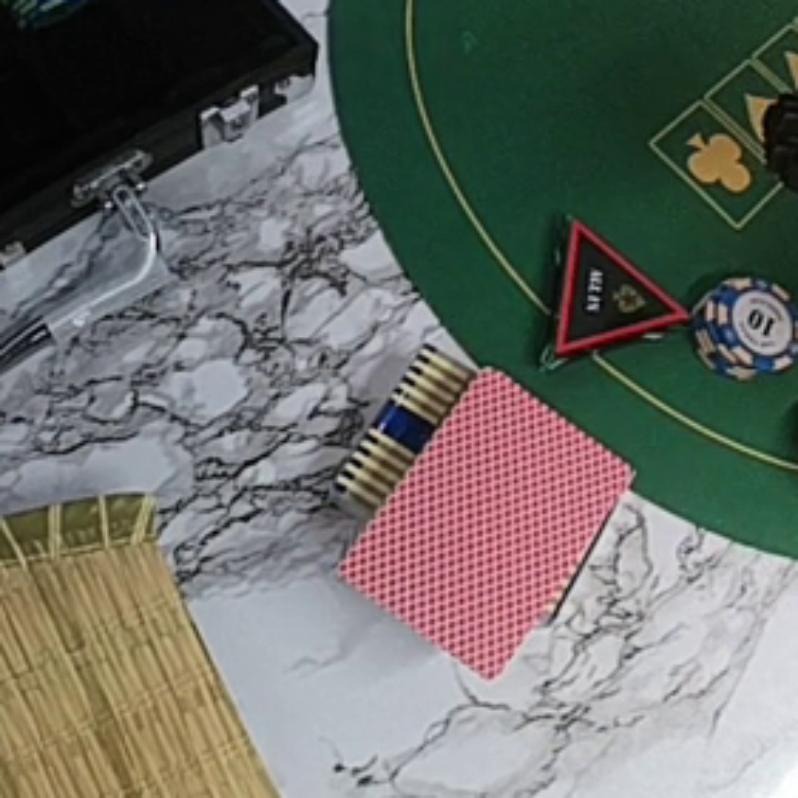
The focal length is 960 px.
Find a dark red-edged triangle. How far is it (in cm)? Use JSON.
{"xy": [611, 302], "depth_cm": 36.6}
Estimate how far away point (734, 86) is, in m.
0.422
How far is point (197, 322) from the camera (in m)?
0.365
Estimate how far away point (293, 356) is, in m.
0.363
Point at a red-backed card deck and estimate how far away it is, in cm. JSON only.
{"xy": [472, 555], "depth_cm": 30.7}
